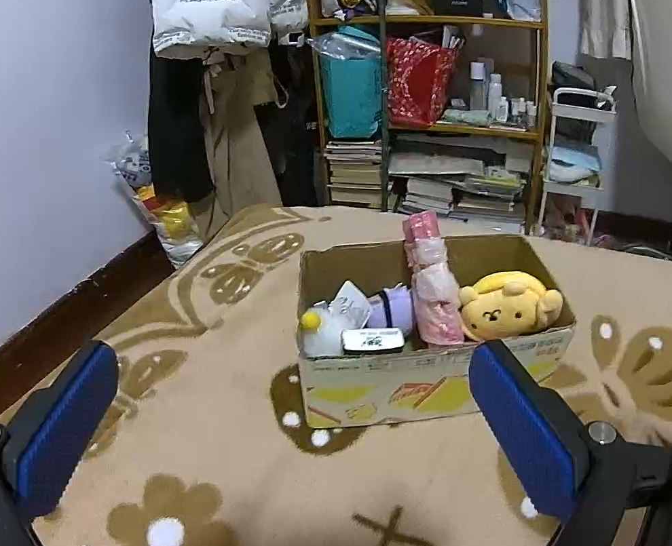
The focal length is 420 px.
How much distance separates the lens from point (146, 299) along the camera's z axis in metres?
0.562

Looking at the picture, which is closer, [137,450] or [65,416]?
[65,416]

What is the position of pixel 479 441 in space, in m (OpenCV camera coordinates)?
(0.137, 0.161, 0.359)

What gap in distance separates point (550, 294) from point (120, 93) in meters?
1.318

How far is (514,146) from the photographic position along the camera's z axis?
3.838 ft

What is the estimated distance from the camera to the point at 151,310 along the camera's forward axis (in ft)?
1.779

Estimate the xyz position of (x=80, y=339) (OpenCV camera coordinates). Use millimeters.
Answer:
(-822, 241, 1175)

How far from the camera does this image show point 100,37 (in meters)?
0.988

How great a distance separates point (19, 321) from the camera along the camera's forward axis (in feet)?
3.207

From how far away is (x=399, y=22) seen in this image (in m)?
1.021

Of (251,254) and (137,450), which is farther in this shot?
(251,254)

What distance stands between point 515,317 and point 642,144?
1324mm

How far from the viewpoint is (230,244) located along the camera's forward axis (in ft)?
2.251

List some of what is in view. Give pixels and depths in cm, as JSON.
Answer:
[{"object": "white plush", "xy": [321, 332], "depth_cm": 34.7}, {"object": "purple plush", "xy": [391, 307], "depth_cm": 41.8}, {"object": "yellow plush", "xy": [508, 306], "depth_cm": 36.3}]

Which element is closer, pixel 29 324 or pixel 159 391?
pixel 159 391

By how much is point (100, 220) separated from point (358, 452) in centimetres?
118.1

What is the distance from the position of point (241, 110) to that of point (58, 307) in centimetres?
84.3

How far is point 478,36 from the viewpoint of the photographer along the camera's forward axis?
118.7 cm
